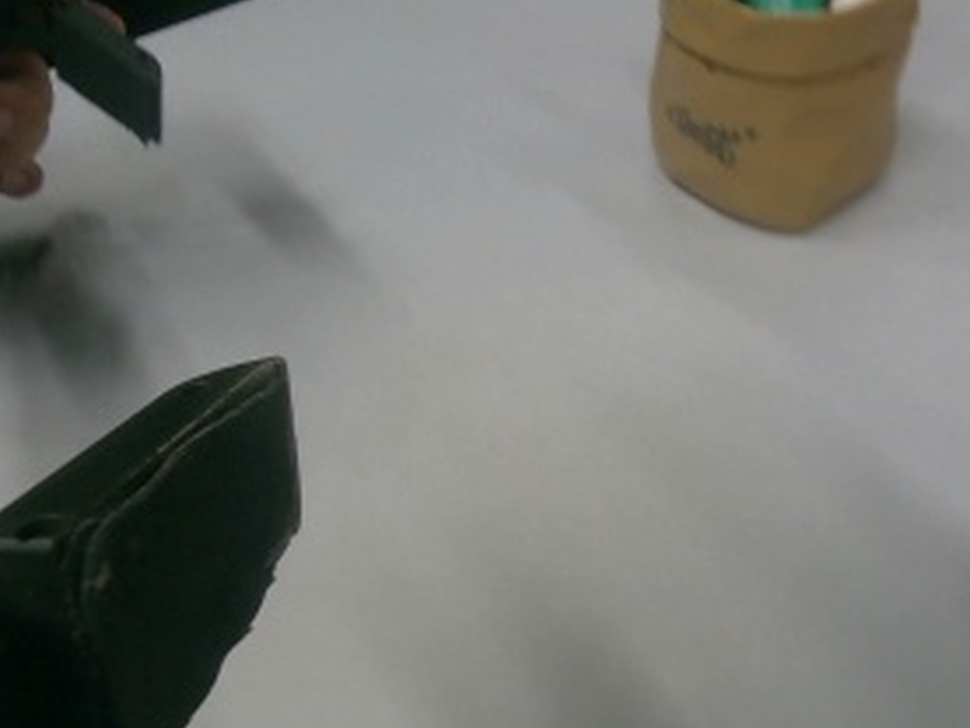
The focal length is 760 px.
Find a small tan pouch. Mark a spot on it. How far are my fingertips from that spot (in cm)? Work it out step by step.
Where the fingertips would meet: pixel (644, 390), depth ≈ 11.2 cm
Small tan pouch: pixel (772, 82), depth ≈ 21.8 cm
Ahead = object depth − fingertip depth = 21.8 − 11.2 = 10.6 cm
Right of the fingertips ≈ 4.5 cm
Down from the fingertips ≈ -8.2 cm
Distance = √(ahead² + right² + down²) = √(10.6² + 4.5² + (-8.2)²) = 14.1 cm
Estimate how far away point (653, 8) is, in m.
0.39
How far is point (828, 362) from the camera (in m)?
0.22
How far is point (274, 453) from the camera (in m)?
0.08
